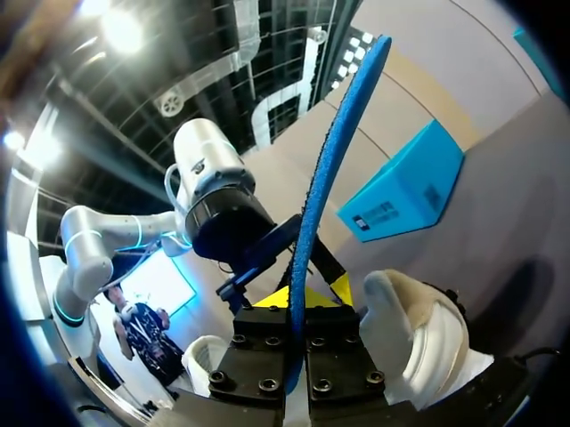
The distance from the camera to pixel x=443, y=318 is 0.06 meters.
The distance from the camera to pixel x=330, y=199 is 1.89 meters.
Looking at pixel x=210, y=92 and pixel x=275, y=237, the camera sits closer to pixel x=275, y=237.
From pixel x=318, y=155 to pixel x=288, y=59 it is 4.46 meters.
A straight line from pixel x=443, y=318 to pixel x=304, y=123 would be 2.13 meters long.
The 3D distance between pixel x=330, y=199 and pixel x=210, y=92 comes to 4.91 meters.
The camera sees pixel x=288, y=59 at a depth of 3.93 meters.
From the lens, pixel x=318, y=155 is about 1.88 meters away.
